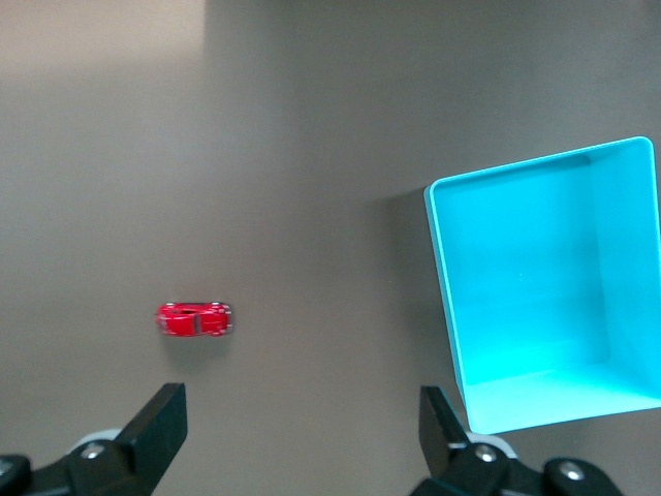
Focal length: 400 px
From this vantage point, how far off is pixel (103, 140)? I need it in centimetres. 55.1 cm
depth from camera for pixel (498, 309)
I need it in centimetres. 57.1 cm
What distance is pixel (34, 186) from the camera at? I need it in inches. 22.3 in
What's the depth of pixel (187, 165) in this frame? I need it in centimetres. 55.1 cm
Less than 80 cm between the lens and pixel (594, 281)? yes
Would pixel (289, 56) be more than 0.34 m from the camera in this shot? yes
